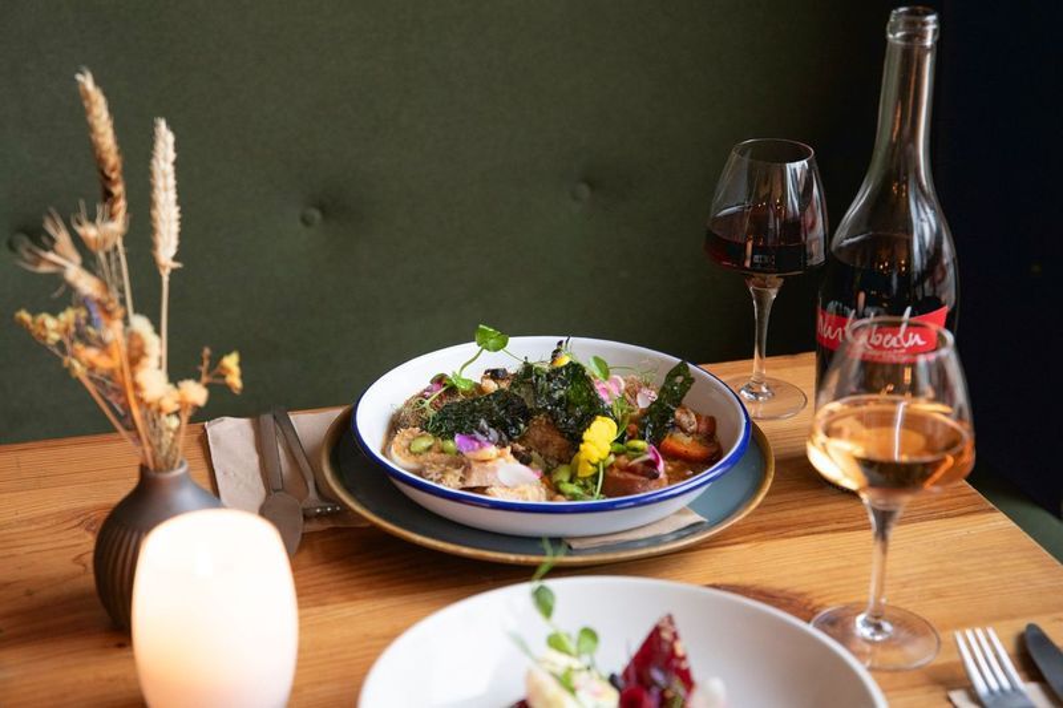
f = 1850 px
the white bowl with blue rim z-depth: 1.07 m
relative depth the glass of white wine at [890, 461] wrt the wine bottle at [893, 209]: -0.24 m
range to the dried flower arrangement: 0.94 m
